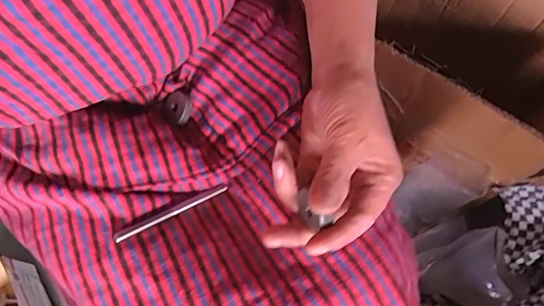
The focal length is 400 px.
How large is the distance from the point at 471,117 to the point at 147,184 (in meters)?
0.369

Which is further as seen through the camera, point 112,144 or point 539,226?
point 539,226

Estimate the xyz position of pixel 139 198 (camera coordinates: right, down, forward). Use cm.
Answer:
(-9.7, 3.3, 29.7)

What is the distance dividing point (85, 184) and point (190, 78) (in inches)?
4.89

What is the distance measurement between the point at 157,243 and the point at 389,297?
0.541 feet

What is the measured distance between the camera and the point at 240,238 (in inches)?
12.04

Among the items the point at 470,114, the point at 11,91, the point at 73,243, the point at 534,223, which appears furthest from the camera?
the point at 534,223

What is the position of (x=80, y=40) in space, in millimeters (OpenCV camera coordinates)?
(-104, -61, 218)

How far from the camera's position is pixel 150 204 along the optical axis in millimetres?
300

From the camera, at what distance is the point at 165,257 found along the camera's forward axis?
0.282 metres

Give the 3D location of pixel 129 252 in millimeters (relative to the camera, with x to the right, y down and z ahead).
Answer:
(-99, 69, 280)

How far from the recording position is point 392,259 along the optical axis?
0.932 feet

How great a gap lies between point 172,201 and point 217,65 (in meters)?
0.116

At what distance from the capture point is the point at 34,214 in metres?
0.308

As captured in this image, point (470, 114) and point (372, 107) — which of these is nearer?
point (372, 107)

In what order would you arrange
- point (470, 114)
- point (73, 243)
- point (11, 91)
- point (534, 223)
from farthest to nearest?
point (534, 223), point (470, 114), point (73, 243), point (11, 91)

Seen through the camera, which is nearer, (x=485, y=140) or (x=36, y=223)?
(x=36, y=223)

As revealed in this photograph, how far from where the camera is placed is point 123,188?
0.976 feet

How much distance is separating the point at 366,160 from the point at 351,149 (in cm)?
1.9

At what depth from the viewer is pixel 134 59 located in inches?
9.90

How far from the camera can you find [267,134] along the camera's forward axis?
0.315m

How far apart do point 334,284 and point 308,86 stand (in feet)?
0.504

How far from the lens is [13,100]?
239 mm
